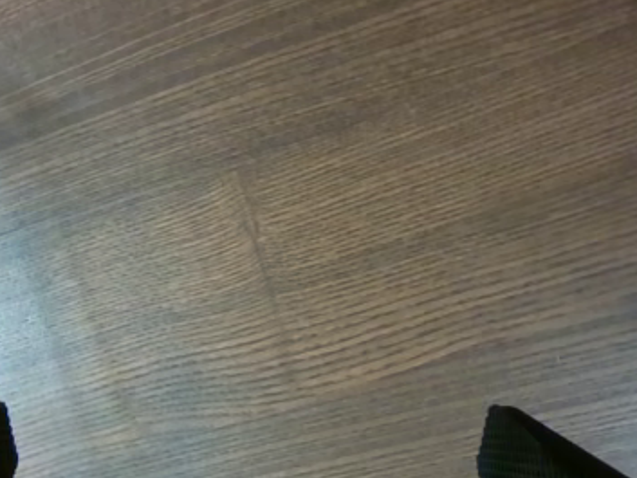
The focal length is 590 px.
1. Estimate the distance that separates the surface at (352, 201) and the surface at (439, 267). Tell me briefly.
The real-world distance between the surface at (352, 201) and the surface at (439, 267) is approximately 0.044 m.
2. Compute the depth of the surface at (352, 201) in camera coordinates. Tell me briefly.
The surface at (352, 201) appears at a camera distance of 0.246 m.
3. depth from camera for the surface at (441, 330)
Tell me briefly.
The surface at (441, 330) appears at a camera distance of 0.245 m.
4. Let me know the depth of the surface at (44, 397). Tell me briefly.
Measured from the camera, the surface at (44, 397) is 0.257 m away.
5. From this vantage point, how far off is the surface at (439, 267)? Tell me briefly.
From the viewpoint of this photo, the surface at (439, 267) is 0.244 m away.
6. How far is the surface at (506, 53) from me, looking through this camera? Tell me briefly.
Relative to the camera, the surface at (506, 53) sits at a depth of 0.241 m.
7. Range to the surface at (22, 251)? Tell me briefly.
Seen from the camera, the surface at (22, 251) lies at a depth of 0.257 m.
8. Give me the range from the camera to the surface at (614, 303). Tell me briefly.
The z-distance from the camera to the surface at (614, 303) is 0.240 m.
